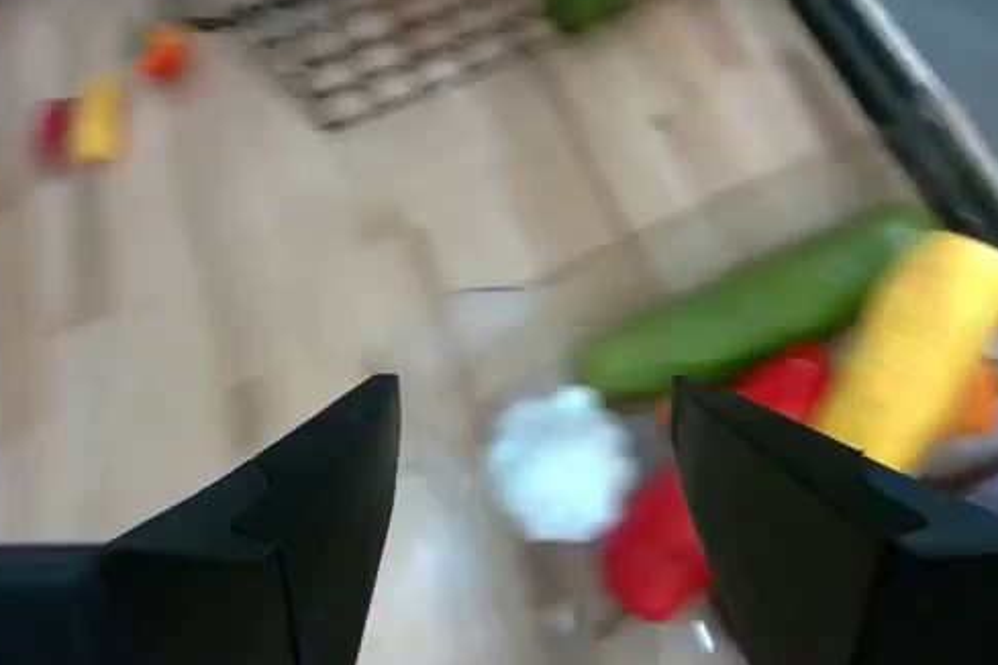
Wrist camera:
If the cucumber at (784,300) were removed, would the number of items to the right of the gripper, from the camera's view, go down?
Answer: yes
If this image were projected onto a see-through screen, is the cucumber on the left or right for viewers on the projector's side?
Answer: right
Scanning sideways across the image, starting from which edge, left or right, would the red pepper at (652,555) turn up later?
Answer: left
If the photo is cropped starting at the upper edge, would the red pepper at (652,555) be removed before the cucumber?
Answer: no
